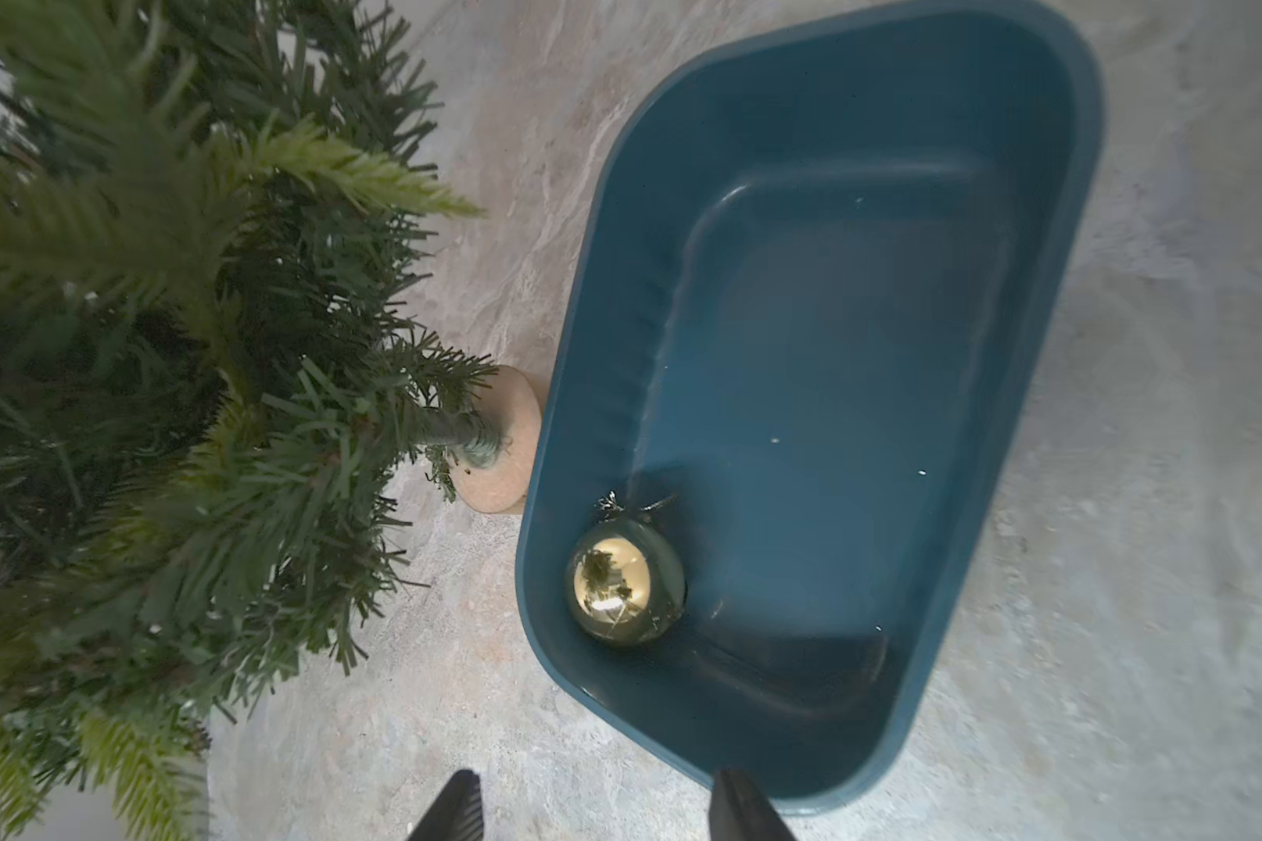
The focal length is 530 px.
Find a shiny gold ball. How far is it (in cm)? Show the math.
Position in the image: (625, 578)
Edges: (568, 600), (679, 563)
Span in the image = √((679 - 568)² + (600 - 563)²) = 117 px
Real span ≈ 5.4 cm
Distance from the camera = focal length · real span / span in the image = 530 · 5.4 / 117 = 24.5 cm
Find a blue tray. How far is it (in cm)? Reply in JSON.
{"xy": [844, 184], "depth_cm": 22.8}
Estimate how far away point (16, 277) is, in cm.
9.5
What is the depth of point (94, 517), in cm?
11.8
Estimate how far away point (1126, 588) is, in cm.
17.7
